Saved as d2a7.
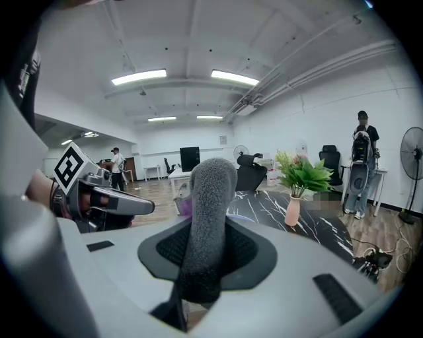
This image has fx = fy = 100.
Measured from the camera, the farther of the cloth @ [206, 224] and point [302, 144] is point [302, 144].
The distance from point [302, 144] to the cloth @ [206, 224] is 10.9 feet.
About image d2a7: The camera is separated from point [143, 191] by 10.8 feet.
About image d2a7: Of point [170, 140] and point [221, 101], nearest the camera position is point [221, 101].
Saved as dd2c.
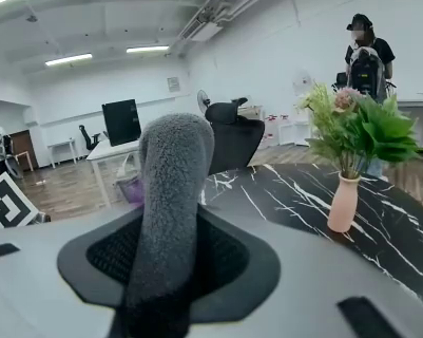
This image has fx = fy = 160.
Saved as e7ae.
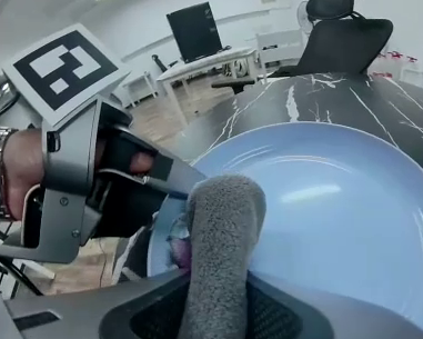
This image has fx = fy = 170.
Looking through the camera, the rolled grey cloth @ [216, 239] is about 0.3 feet away.
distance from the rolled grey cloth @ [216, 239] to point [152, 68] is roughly 18.7 feet
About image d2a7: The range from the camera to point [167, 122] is 16.5 feet.
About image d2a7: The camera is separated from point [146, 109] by 11.8 feet.
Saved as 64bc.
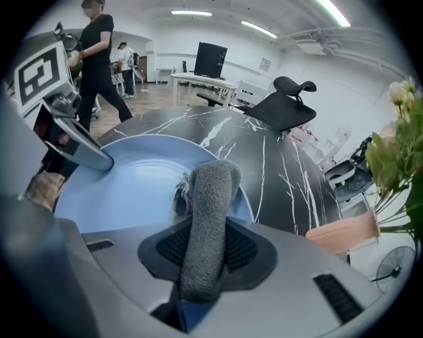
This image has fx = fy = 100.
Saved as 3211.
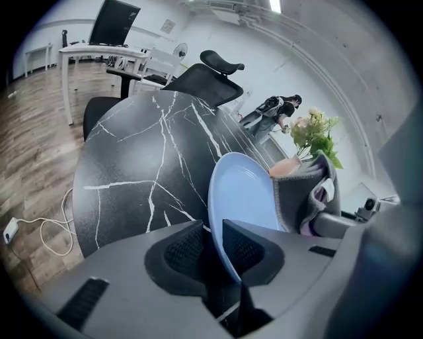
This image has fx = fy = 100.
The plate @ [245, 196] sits 0.6 feet from the camera.
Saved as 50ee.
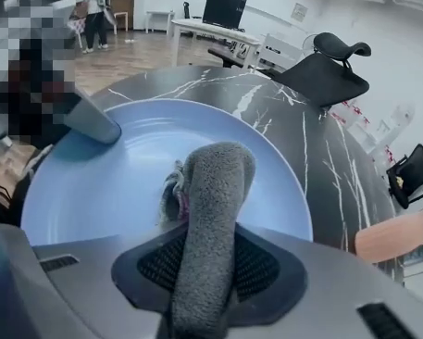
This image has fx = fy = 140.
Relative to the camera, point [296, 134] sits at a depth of 0.8 feet.
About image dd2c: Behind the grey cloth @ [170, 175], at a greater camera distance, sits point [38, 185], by 7.6 feet.
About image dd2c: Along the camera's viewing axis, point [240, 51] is 10.2 feet out.
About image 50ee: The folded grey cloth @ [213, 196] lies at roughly 0.3 feet from the camera.
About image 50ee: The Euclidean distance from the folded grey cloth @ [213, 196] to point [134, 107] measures 0.4 feet.
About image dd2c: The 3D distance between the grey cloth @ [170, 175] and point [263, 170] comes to 2.1 feet.
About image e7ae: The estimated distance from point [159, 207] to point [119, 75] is 0.4 feet.
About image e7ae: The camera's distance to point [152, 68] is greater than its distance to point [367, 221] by 14.6 feet.
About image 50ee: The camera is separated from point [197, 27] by 2.8 feet.
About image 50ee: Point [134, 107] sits 0.5 feet from the camera.
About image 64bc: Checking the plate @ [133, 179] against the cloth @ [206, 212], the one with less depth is the cloth.
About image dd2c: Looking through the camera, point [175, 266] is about 0.3 feet away.
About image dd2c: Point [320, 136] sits 1.1 feet from the camera.
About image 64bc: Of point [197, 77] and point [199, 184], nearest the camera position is point [199, 184].
